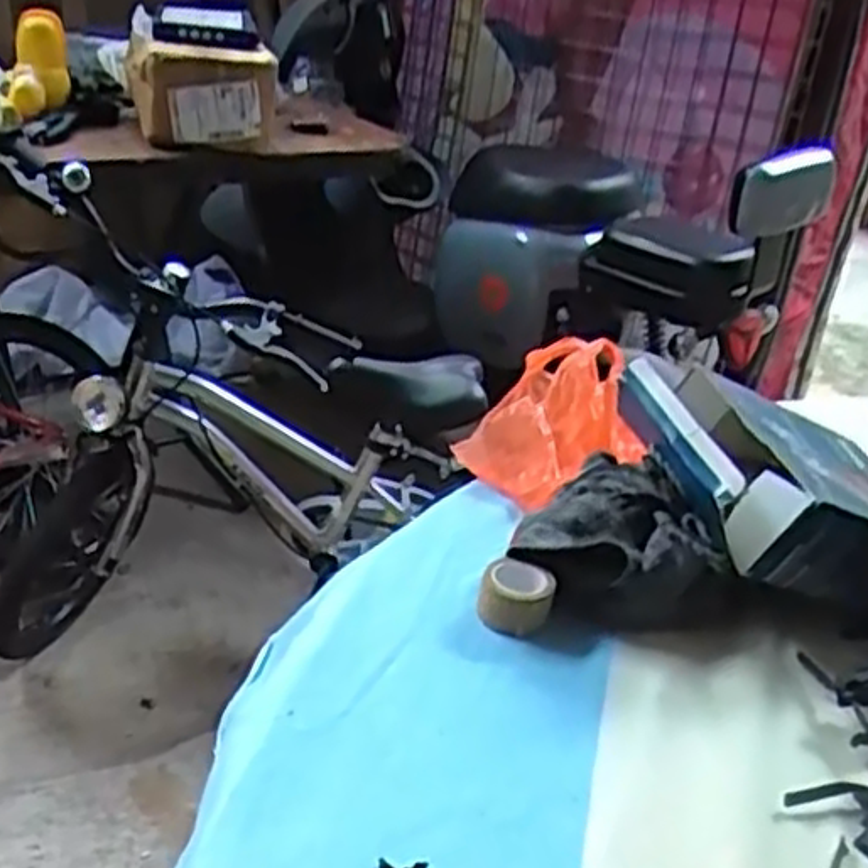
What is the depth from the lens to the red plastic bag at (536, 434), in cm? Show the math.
Edge pixels: (451, 449), (623, 367)
True size across the line of sight: about 12.6 cm
Apparent size = sqrt((623 - 451)^2 + (449 - 367)^2) = 191 px
Focal length: about 1040 px
Distance = focal length * true size / apparent size = 1040 * 12.6 / 191 = 68.6 cm
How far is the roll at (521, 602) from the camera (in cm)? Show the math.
Edge pixels: (526, 562), (503, 635)
True size across the line of sight: about 4.1 cm
Apparent size = sqrt((526 - 503)^2 + (635 - 562)^2) = 77 px
Distance = focal length * true size / apparent size = 1040 * 4.1 / 77 = 55.4 cm
